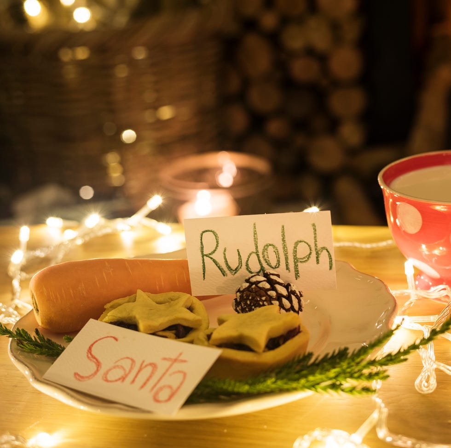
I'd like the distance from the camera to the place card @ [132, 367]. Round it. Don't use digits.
eighteen inches
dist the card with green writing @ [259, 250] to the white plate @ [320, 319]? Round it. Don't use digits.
two inches
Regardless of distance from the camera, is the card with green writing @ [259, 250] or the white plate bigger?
the white plate
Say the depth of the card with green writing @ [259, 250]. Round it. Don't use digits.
twenty-one inches
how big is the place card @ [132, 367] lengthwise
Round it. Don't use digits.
three inches
